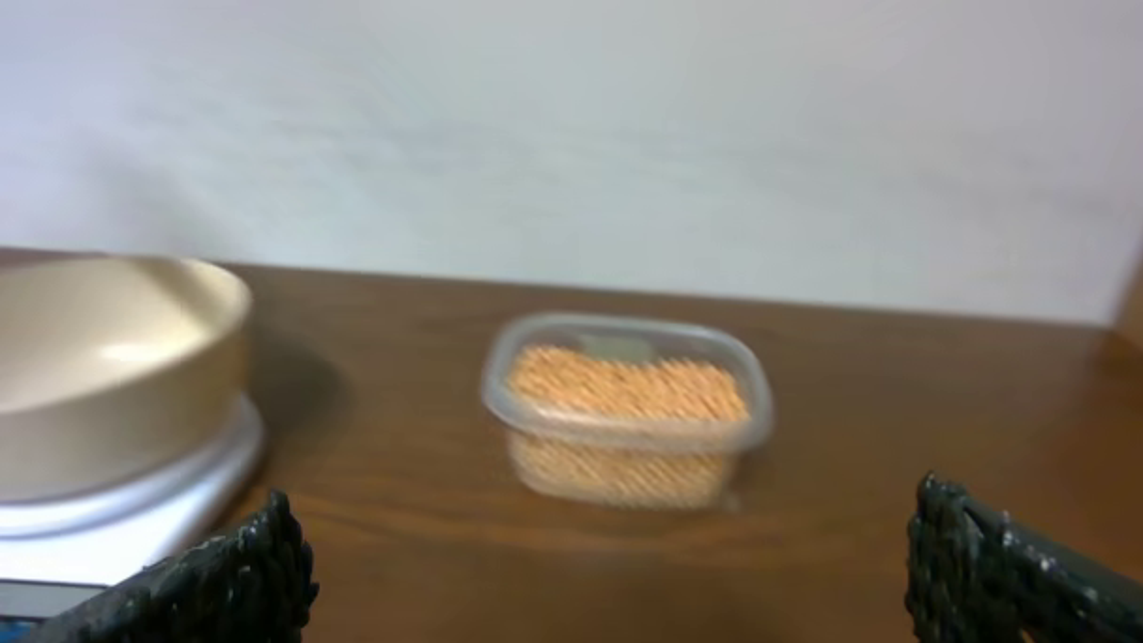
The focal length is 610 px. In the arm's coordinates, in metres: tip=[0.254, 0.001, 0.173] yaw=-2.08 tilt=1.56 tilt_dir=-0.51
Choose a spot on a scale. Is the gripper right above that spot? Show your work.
Scale: at (81, 542)
Going straight down, the gripper lands: below the image
Error right in the image ≈ -0.231 m
Error up in the image ≈ 0.139 m
Image right, in the arm's axes = (cos(yaw), sin(yaw)) = (cos(-2.08), sin(-2.08)) = (-0.487, -0.873)
Image up, in the arm's axes = (-sin(yaw), cos(yaw)) = (0.873, -0.487)
Move = error right × image right + error up × image up = -0.231 × (-0.487, -0.873) + 0.139 × (0.873, -0.487) = (0.234, 0.134) m
New position = tip + move = (0.254, 0.001) + (0.234, 0.134) = (0.488, 0.135) m
Length of the move = √(0.234² + 0.134²) = 0.270 m
Lined up (within 0.02 m)? 0.270 ≥ 0.02, so no
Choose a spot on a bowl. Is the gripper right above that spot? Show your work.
Bowl: at (123, 354)
Going straight down, the gripper lands: below the image
Error right in the image ≈ -0.282 m
Error up in the image ≈ 0.253 m
Image right, in the arm's axes = (cos(yaw), sin(yaw)) = (cos(-2.08), sin(-2.08)) = (-0.487, -0.873)
Image up, in the arm's axes = (-sin(yaw), cos(yaw)) = (0.873, -0.487)
Move = error right × image right + error up × image up = -0.282 × (-0.487, -0.873) + 0.253 × (0.873, -0.487) = (0.358, 0.123) m
New position = tip + move = (0.254, 0.001) + (0.358, 0.123) = (0.612, 0.124) m
Length of the move = √(0.358² + 0.123²) = 0.379 m
Lined up (within 0.02 m)? 0.379 ≥ 0.02, so no
